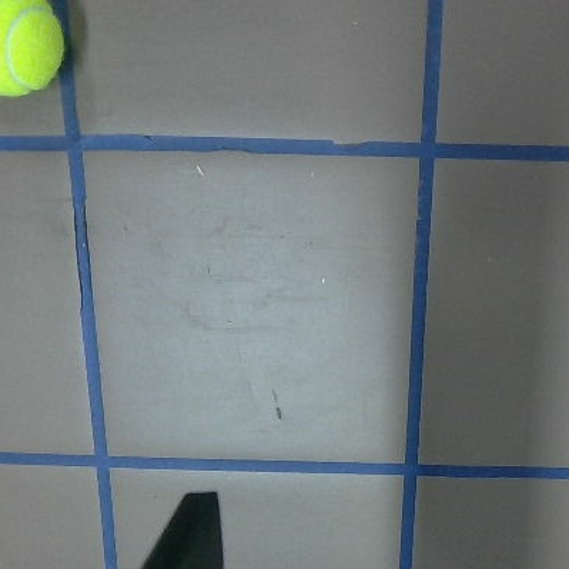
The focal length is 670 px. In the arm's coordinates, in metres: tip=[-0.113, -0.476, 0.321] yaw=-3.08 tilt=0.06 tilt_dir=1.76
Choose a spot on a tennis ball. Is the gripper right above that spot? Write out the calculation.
Tennis ball: at (4, 46)
Spot straight below the gripper: (394, 275)
Offset right in the image ≈ -0.217 m
Offset up in the image ≈ 0.146 m
Image right, in the arm's axes = (cos(yaw), sin(yaw)) = (cos(-3.08), sin(-3.08)) = (-0.998, -0.062)
Image up, in the arm's axes = (-sin(yaw), cos(yaw)) = (0.062, -0.998)
Move = offset right × image right + offset up × image up = -0.217 × (-0.998, -0.062) + 0.146 × (0.062, -0.998) = (0.226, -0.132) m
Goal = tip + move = (-0.113, -0.476) + (0.226, -0.132) = (0.113, -0.608) m
Length of the move = √(0.226² + (-0.132)²) = 0.262 m
Lined up (within 0.02 m)? 0.262 ≥ 0.02, so no
